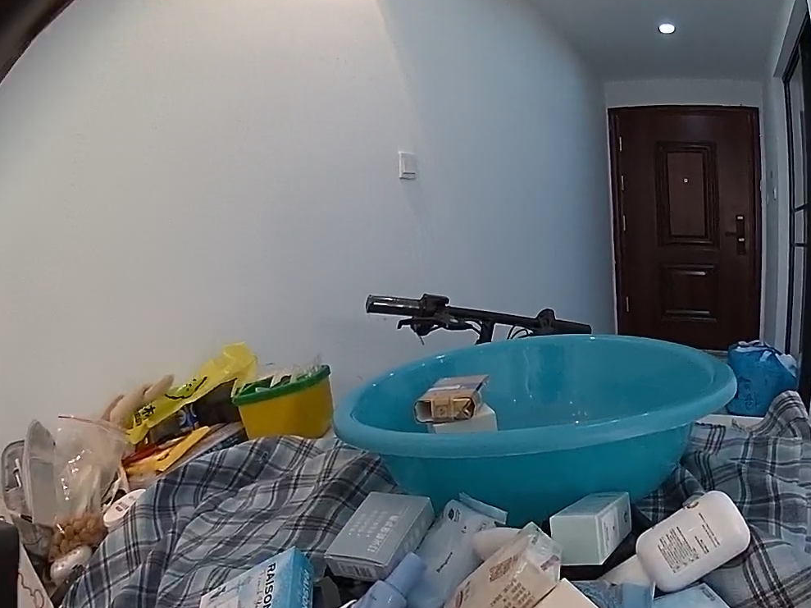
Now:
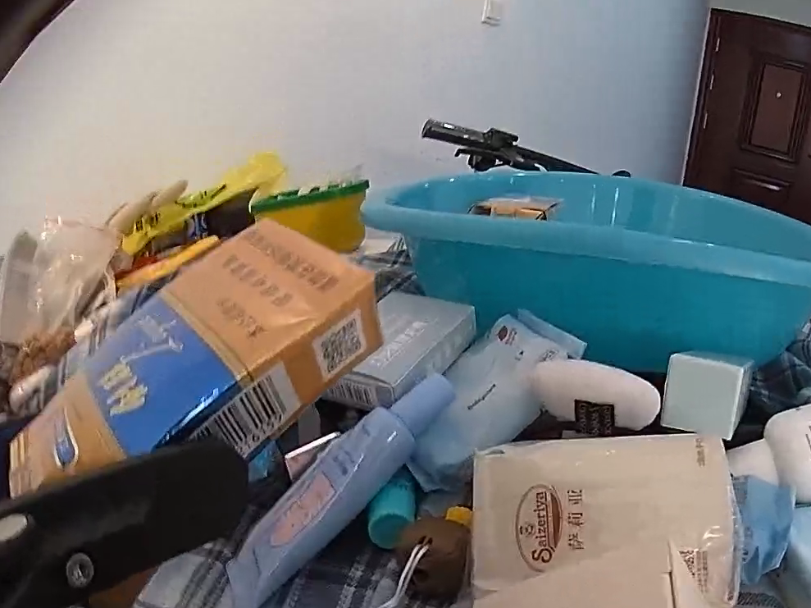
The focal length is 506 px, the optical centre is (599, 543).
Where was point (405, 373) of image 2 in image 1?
[392, 554]
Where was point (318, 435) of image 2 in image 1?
[340, 602]
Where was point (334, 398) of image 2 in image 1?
[346, 575]
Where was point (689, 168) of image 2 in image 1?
[619, 274]
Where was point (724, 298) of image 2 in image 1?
[598, 456]
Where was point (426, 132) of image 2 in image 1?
[370, 307]
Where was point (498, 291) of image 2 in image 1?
[443, 483]
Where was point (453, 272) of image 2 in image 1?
[410, 472]
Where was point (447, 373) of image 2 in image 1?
[418, 549]
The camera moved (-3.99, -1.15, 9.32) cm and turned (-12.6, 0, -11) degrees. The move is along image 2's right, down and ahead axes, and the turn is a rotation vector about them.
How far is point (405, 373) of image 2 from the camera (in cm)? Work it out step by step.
In image 1: (392, 554)
Lens distortion: too large to triangulate
Estimated depth ≈ 17.1 cm
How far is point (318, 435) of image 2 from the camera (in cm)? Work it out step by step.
In image 1: (340, 602)
Lens distortion: too large to triangulate
Estimated depth ≈ 18.0 cm
